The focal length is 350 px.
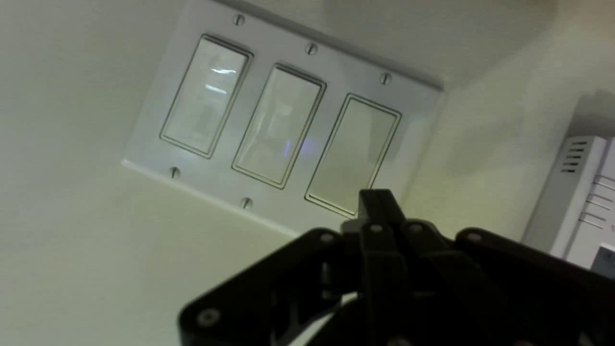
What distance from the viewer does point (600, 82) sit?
210mm

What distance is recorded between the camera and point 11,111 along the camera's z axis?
0.715 feet

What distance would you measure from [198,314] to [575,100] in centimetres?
23.7

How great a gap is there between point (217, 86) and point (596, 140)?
0.708 feet

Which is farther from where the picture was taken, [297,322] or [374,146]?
[374,146]

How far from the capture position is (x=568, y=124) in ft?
0.693

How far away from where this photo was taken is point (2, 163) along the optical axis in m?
0.218

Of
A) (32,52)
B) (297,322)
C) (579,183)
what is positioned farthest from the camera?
(32,52)

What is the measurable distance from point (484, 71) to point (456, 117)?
0.104ft

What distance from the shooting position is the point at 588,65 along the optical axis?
8.26 inches

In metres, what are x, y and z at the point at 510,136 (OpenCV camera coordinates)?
(0.121, -0.023, 0.212)

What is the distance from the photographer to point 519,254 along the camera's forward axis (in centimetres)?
11.1

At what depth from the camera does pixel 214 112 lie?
21.2cm

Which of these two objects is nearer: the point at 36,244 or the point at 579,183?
the point at 579,183

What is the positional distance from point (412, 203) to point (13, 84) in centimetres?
25.6

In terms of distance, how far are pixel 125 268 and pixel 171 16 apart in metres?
0.157

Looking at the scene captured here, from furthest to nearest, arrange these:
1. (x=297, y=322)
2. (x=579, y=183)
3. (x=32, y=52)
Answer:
(x=32, y=52) > (x=579, y=183) > (x=297, y=322)

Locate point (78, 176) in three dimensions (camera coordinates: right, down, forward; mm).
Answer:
(-143, 1, 218)

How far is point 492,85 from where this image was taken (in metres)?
0.211

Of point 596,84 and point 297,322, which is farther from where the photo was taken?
point 596,84

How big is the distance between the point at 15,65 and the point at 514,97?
0.305 meters

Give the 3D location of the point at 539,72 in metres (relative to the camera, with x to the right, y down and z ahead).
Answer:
(0.137, -0.061, 0.211)

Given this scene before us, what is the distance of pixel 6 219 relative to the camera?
0.715ft
